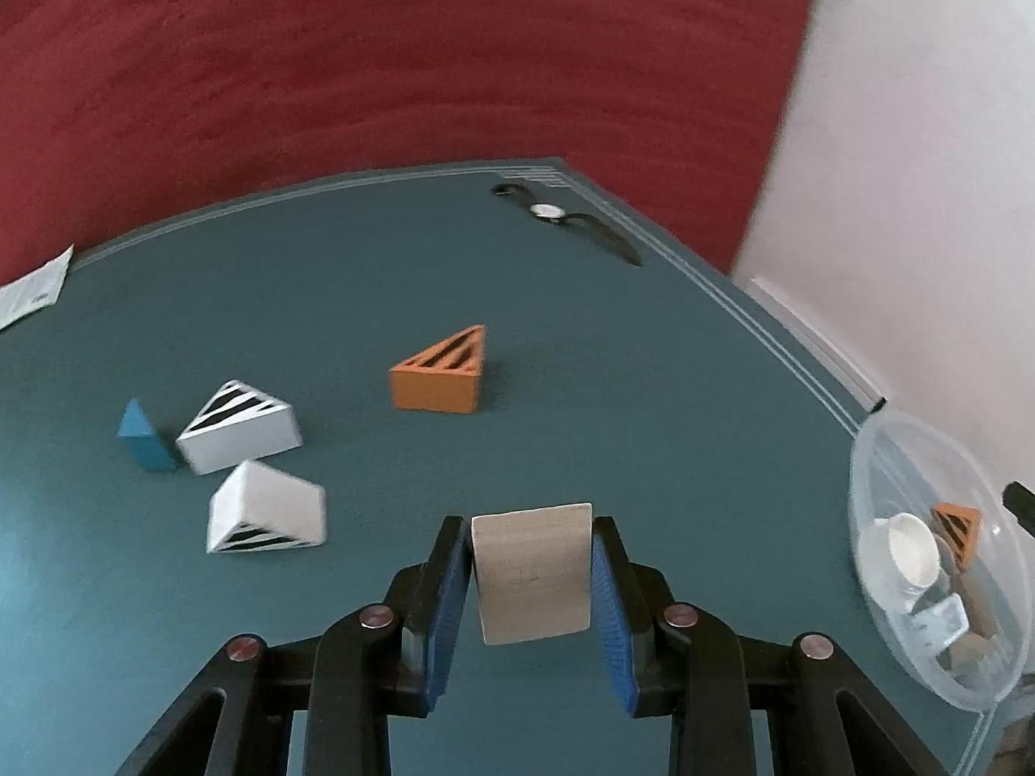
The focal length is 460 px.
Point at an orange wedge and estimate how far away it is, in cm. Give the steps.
Location: (441, 375)
Endpoints: (393, 367), (483, 369)
Apparent size = √((483 − 393)² + (369 − 367)²) = 90 px
True size ≈ 4.4 cm
Distance from the camera = focal length × true size ÷ apparent size = 460 × 4.4 ÷ 90 = 22.5 cm
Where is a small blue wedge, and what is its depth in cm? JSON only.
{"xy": [139, 439], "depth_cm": 15.9}
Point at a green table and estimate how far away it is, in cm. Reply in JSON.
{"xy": [605, 349], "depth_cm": 29.5}
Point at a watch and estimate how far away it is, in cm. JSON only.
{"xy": [552, 211], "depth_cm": 41.7}
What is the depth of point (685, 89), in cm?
55.0
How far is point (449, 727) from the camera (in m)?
0.136
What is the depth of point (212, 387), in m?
0.219
